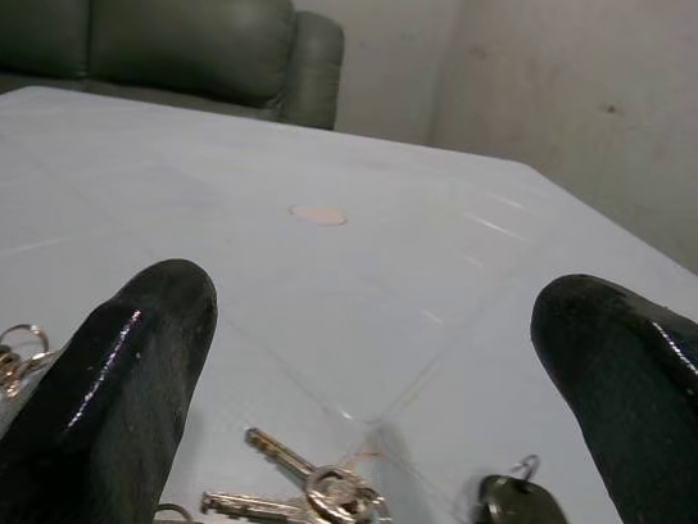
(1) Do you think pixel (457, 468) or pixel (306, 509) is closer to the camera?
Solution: pixel (306, 509)
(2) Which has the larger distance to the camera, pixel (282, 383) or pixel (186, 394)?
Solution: pixel (282, 383)
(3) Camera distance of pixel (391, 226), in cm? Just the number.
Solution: 46.7
